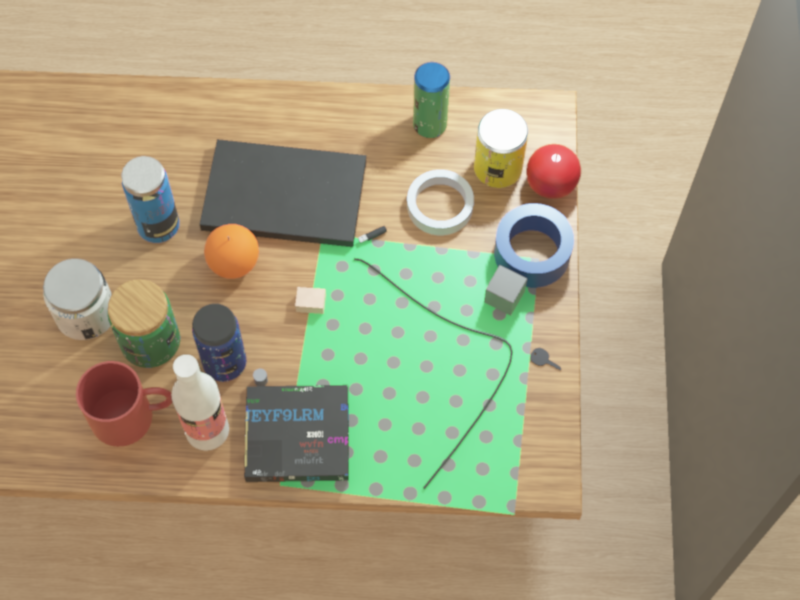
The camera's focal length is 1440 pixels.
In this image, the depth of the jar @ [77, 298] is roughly 1.97m.
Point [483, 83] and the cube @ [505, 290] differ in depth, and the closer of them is the cube @ [505, 290].
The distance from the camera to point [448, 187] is 2.16m.
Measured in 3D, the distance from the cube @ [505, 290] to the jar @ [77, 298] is 0.59m.
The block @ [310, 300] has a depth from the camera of 2.06m.
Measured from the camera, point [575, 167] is 2.10m away.
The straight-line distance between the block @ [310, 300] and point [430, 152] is 0.31m.
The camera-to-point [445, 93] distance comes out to 2.10m.
